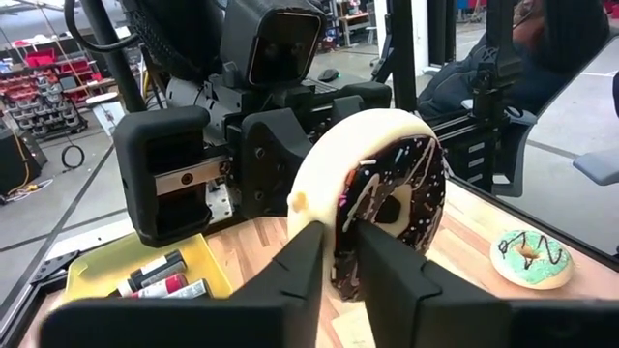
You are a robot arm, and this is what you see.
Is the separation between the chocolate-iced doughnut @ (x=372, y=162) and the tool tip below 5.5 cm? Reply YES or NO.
YES
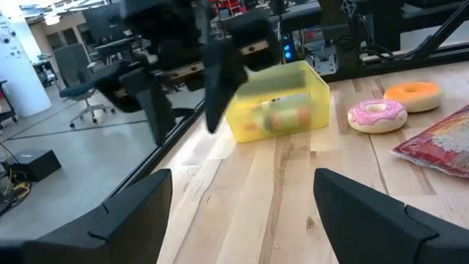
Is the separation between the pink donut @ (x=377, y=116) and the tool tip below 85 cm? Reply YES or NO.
YES
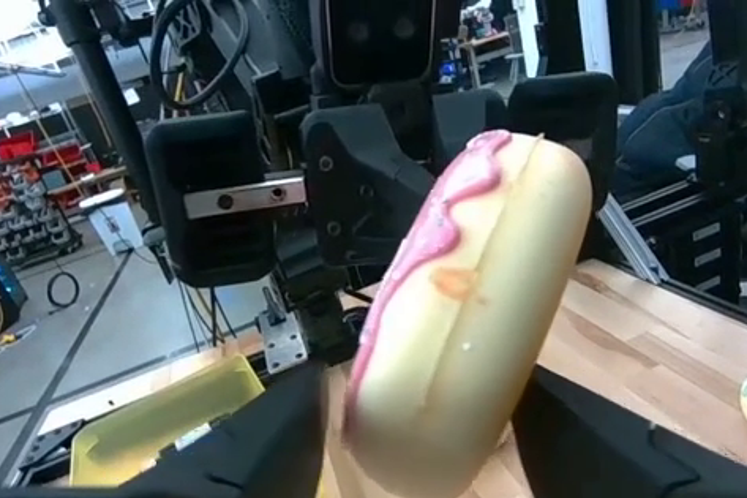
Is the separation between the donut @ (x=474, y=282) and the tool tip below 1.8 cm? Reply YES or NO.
NO
